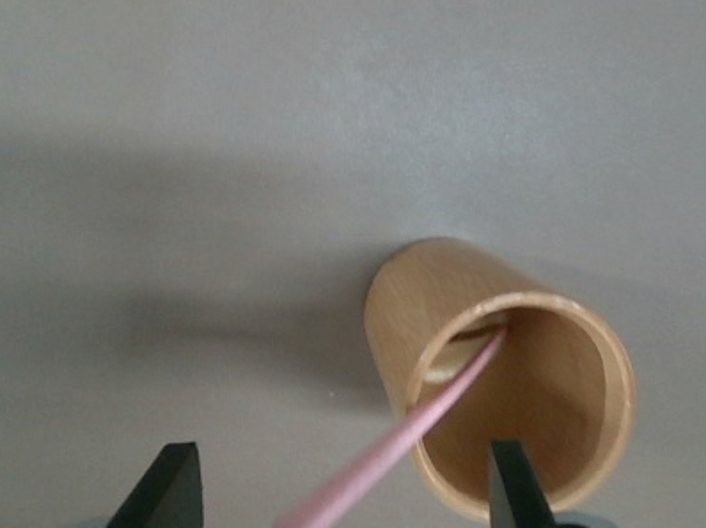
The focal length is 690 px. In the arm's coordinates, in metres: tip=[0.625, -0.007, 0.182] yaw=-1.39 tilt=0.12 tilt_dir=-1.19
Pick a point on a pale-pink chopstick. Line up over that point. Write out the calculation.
Pale-pink chopstick: pixel (385, 465)
Where the gripper would land: (321, 309)
Error right in the picture ≈ 0.013 m
Error up in the picture ≈ -0.013 m
Picture right, in the arm's axes = (cos(yaw), sin(yaw)) = (cos(-1.39), sin(-1.39)) = (0.180, -0.984)
Picture up, in the arm's axes = (-sin(yaw), cos(yaw)) = (0.984, 0.180)
Move = error right × picture right + error up × picture up = 0.013 × (0.180, -0.984) + (-0.013) × (0.984, 0.180) = (-0.010, -0.015) m
Target = tip + move = (0.625, -0.007) + (-0.010, -0.015) = (0.615, -0.022) m
Distance to move = √((-0.010)² + (-0.015)²) = 0.018 m
Lined up before moving (within 0.02 m)? 0.018 < 0.02, so yes
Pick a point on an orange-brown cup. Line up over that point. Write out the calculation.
Orange-brown cup: pixel (527, 403)
Where the gripper would land: (321, 309)
Error right in the picture ≈ 0.081 m
Error up in the picture ≈ -0.027 m
Picture right, in the arm's axes = (cos(yaw), sin(yaw)) = (cos(-1.39), sin(-1.39)) = (0.180, -0.984)
Picture up, in the arm's axes = (-sin(yaw), cos(yaw)) = (0.984, 0.180)
Move = error right × picture right + error up × picture up = 0.081 × (0.180, -0.984) + (-0.027) × (0.984, 0.180) = (-0.012, -0.085) m
Target = tip + move = (0.625, -0.007) + (-0.012, -0.085) = (0.613, -0.092) m
Distance to move = √((-0.012)² + (-0.085)²) = 0.086 m
Lined up before moving (within 0.02 m)? 0.086 ≥ 0.02, so no
